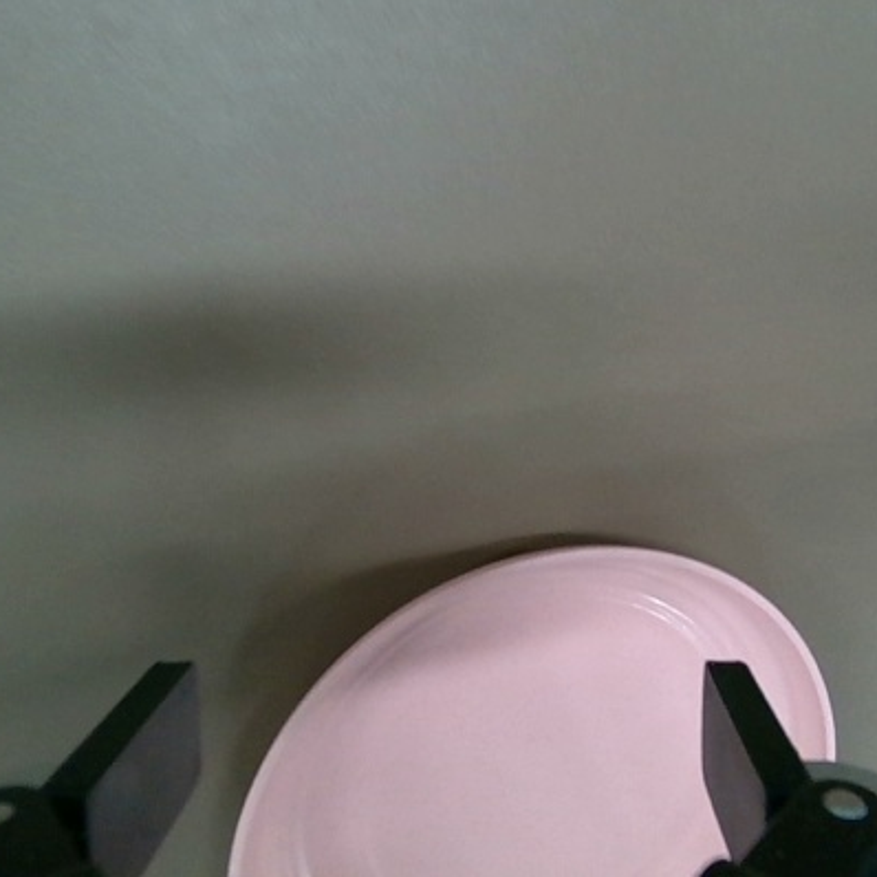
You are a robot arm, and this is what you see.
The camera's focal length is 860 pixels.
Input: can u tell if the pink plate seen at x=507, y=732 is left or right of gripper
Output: For the pink plate seen at x=507, y=732, it's right.
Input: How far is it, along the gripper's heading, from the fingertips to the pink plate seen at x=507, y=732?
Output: Estimated 0.106 metres.
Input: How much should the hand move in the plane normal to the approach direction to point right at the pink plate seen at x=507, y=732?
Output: The gripper should go 0.010 metres right and 0.069 metres down.
